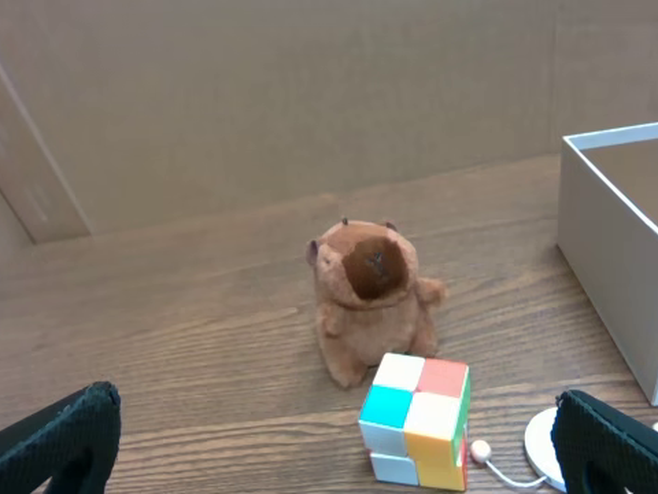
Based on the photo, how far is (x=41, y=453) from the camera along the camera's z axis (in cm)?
7.2

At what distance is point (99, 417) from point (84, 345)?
39.7 centimetres

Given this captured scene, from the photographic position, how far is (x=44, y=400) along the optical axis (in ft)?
1.233

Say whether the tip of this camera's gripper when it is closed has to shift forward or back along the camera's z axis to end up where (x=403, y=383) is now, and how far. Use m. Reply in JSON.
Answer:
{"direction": "forward", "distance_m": 0.149}

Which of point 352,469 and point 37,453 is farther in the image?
point 352,469

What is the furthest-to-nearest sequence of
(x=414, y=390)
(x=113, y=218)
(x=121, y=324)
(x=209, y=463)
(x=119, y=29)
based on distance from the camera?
(x=113, y=218) → (x=119, y=29) → (x=121, y=324) → (x=209, y=463) → (x=414, y=390)

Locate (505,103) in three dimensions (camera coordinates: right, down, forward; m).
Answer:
(0.221, -0.179, 0.550)

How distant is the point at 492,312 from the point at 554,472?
5.51 inches

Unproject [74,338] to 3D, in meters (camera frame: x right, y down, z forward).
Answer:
(-0.254, 0.091, 0.448)

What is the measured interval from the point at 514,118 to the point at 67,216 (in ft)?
2.082

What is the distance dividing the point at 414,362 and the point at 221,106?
1.415 ft

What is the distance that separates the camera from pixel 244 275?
48.1cm

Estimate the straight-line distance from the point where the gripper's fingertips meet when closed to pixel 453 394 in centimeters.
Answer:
15.5

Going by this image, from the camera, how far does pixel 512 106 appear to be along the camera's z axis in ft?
1.810

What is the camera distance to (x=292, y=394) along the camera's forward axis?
32.2 cm

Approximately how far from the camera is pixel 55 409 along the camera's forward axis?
79 mm

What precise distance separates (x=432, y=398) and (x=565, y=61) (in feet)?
1.566

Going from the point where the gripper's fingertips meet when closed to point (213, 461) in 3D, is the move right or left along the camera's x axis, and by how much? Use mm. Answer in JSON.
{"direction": "left", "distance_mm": 76}

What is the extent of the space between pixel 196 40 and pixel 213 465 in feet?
1.493

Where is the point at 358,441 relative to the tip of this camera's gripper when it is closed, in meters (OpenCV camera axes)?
(0.017, 0.087, 0.181)

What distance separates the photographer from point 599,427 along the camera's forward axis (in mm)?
78

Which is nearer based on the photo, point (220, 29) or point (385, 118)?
point (220, 29)

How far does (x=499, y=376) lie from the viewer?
0.295 metres

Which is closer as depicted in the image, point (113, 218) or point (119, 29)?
point (119, 29)

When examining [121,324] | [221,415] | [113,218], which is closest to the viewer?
[221,415]

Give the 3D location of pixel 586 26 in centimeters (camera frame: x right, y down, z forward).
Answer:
(29.7, -25.4, 50.2)

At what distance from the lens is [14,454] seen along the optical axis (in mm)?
67
